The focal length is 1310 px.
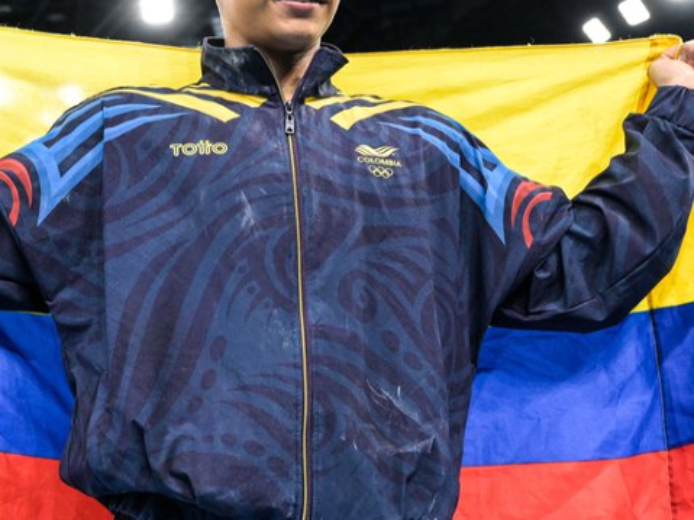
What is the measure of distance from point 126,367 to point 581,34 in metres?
14.0

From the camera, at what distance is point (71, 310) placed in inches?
79.1

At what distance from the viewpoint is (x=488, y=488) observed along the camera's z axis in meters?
2.68

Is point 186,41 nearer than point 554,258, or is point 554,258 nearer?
point 554,258

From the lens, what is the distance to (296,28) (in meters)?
2.10

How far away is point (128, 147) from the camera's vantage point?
202cm

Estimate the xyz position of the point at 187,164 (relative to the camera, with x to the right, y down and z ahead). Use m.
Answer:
(-0.24, -0.15, 1.99)

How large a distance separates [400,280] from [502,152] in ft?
3.35

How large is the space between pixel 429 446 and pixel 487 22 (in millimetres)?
14324

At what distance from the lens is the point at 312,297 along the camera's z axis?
6.17ft

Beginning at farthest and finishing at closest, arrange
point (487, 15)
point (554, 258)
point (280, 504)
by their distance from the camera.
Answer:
point (487, 15)
point (554, 258)
point (280, 504)

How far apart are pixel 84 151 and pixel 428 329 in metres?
0.61

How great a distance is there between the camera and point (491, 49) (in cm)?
300

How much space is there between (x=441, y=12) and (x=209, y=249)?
48.1 ft

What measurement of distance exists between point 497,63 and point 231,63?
3.34 feet

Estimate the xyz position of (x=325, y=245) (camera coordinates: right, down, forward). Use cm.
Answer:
(-3, -2, 192)

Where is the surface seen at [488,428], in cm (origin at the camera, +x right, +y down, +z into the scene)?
(28, 34, 270)

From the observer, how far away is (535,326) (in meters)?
2.41

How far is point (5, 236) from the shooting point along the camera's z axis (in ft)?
6.77

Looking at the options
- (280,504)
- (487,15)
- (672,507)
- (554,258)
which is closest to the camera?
(280,504)

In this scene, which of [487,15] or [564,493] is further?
[487,15]

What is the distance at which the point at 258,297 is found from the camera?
6.12 ft

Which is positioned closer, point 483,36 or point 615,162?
point 615,162
